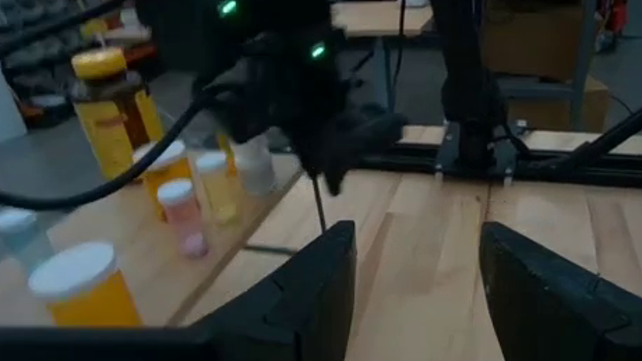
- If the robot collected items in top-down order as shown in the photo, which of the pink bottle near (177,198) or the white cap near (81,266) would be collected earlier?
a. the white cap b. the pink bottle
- b. the pink bottle
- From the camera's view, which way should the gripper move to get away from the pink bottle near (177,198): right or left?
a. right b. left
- a. right
